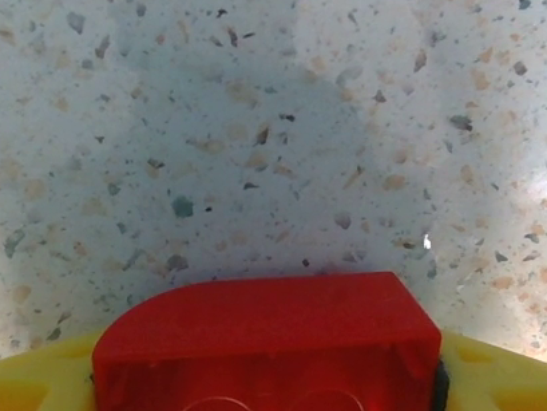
Pixel (474, 343) is at a depth of 8.4 centimetres.
Pixel (384, 60) is at a depth of 8.5 centimetres.
The estimated distance from the red brick at (266, 359) to pixel (14, 230) is 4.7 centimetres.
Pixel (240, 391) appears at a camera distance of 7.2 centimetres.
The red brick at (266, 359) has a depth from the camera of 7.1 centimetres.
The estimated depth of pixel (14, 230) from the camera is 8.6 centimetres.
The direct distance between pixel (474, 343) and pixel (424, 16) works out to 5.3 centimetres.
